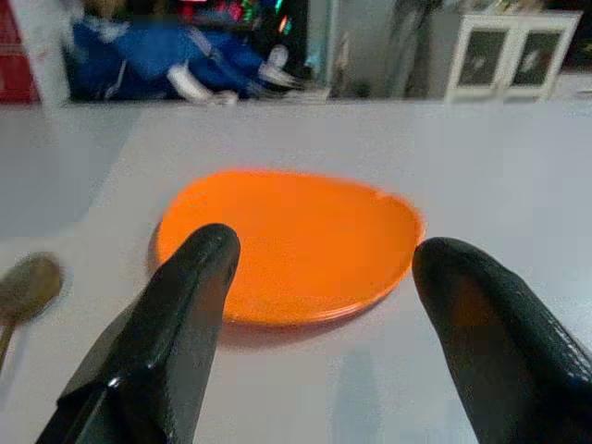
Q: Which has more distance from the camera: the spot at pixel (178, 188) or the brownish spoon at (23, 288)?
A: the spot at pixel (178, 188)
Q: Using depth, how far is the spot at pixel (298, 409) from the brownish spoon at (23, 288)?
A: 7.3 inches
Q: Work out how far the spot at pixel (298, 409) is from the camera's viewpoint.
A: 7.1 inches
Q: What's the camera depth reading for the spot at pixel (491, 285)?
A: 2.9 inches
Q: From where this photo was taken, how far away is the spot at pixel (195, 303)?
A: 2.8 inches
Q: Is the distance from the camera to the spot at pixel (471, 291) greater than the distance to the spot at pixel (300, 379)?
A: nope
